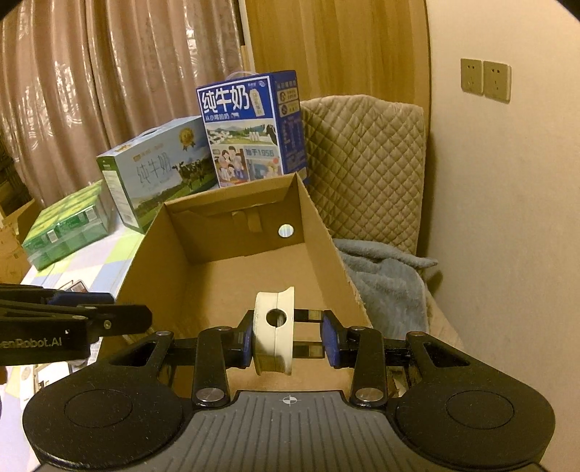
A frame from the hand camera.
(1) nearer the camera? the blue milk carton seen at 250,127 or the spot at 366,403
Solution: The spot at 366,403
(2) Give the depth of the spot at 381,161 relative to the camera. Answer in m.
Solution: Approx. 0.678 meters
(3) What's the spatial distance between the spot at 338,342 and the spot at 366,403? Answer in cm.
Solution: Approx. 4.3 centimeters
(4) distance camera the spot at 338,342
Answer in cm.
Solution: Approx. 9.7 centimeters
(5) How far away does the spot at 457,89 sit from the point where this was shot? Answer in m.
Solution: Approx. 0.520 meters
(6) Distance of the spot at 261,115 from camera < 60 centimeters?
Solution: Yes
